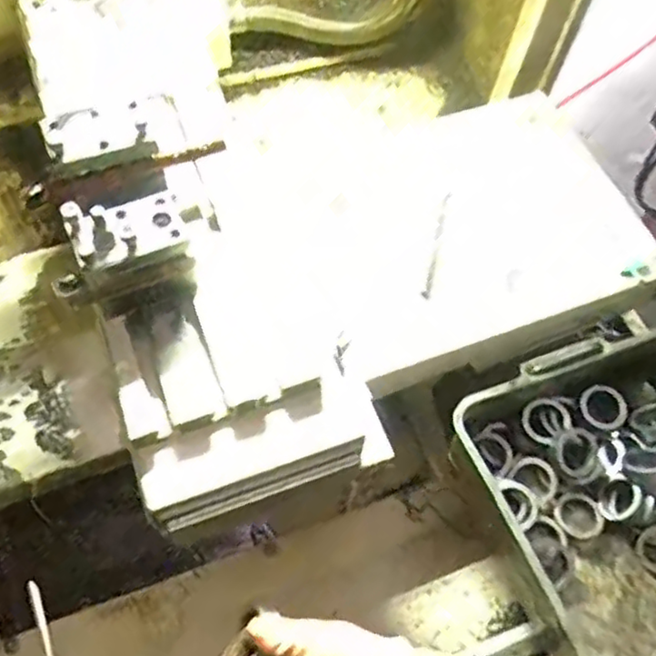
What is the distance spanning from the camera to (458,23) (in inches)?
43.72

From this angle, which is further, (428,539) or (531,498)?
(428,539)

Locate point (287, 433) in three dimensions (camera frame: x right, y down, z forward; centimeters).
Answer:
(-3.7, 9.6, 60.2)

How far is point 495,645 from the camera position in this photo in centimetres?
75.5

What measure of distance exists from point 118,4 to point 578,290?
2.496ft

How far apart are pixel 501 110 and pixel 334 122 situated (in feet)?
1.24

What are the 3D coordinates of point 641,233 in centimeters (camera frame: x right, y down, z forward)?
(36.8, -11.0, 78.1)

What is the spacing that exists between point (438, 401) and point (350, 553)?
246mm

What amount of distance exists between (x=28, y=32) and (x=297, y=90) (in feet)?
1.57

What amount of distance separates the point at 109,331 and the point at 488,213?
66.3 centimetres

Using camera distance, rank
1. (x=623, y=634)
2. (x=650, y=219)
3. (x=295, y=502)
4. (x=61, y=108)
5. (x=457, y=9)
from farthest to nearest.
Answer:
(x=650, y=219), (x=457, y=9), (x=295, y=502), (x=61, y=108), (x=623, y=634)

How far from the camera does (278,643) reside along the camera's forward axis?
491 mm

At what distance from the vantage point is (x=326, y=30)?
105.9cm

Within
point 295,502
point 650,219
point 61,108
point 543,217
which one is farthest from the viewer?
point 650,219

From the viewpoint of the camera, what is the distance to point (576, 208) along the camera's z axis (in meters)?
0.88

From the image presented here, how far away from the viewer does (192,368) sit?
0.61 metres

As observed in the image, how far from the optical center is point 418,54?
3.991 ft

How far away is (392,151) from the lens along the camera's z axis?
3.812 feet

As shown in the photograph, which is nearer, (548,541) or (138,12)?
(548,541)

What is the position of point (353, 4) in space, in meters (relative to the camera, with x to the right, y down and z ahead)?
(0.046, -0.569, 1.172)

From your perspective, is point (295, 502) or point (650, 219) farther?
point (650, 219)

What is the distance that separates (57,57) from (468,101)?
2.306ft

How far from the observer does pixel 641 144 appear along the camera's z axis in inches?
72.64
